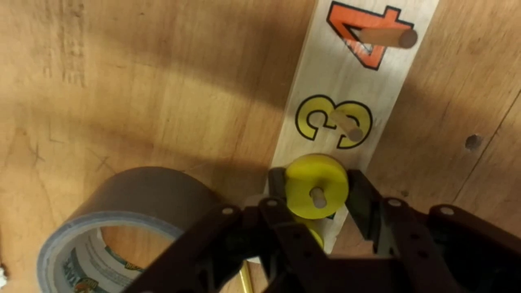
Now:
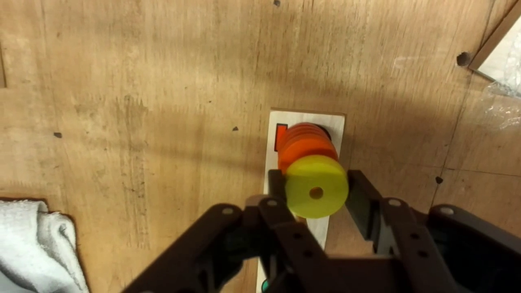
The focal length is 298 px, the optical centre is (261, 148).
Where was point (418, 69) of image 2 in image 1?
out of view
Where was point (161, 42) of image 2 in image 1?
out of view
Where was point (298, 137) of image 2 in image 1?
moved
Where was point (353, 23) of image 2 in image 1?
out of view
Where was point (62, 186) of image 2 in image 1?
out of view
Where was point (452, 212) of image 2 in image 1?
on the gripper
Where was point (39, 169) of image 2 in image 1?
out of view
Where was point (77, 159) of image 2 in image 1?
out of view
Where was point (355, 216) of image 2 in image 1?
on the gripper
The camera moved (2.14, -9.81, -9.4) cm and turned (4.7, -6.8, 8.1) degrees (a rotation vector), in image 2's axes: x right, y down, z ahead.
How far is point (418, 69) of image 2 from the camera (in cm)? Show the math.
Match in image 1: out of view, so can't triangulate
Depth ~ 20.8 cm
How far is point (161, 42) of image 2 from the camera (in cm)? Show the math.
Match in image 1: out of view, so can't triangulate
Depth ~ 21.2 cm
